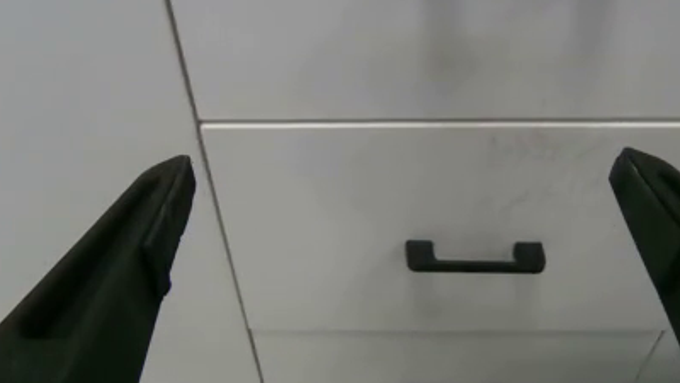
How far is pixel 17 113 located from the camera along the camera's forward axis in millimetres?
337

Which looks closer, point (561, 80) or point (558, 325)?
point (561, 80)

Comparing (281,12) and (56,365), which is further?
(281,12)

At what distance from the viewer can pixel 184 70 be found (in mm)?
318

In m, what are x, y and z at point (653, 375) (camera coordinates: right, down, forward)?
(0.298, 0.174, 0.506)

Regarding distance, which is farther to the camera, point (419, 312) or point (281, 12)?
point (419, 312)

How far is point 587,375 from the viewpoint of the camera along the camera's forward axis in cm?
50.8

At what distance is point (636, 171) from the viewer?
0.12 meters

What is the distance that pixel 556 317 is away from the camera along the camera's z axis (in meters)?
0.45

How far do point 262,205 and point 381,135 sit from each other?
0.10m

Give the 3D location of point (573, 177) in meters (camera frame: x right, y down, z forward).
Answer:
(0.154, -0.009, 0.357)

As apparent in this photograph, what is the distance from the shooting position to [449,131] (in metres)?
0.34

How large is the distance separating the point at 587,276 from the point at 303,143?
24.5cm

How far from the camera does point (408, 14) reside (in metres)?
0.29

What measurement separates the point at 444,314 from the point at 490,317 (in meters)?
0.04

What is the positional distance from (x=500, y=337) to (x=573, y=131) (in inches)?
8.46

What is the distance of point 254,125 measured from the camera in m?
0.34

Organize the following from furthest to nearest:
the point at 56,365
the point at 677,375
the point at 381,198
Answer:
the point at 677,375
the point at 381,198
the point at 56,365

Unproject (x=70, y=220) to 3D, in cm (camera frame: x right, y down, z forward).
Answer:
(-18.5, 2.0, 39.3)

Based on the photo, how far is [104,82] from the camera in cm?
32.1

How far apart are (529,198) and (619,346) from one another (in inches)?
8.23

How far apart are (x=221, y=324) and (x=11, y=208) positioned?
178mm

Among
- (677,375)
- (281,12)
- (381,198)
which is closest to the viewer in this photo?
(281,12)
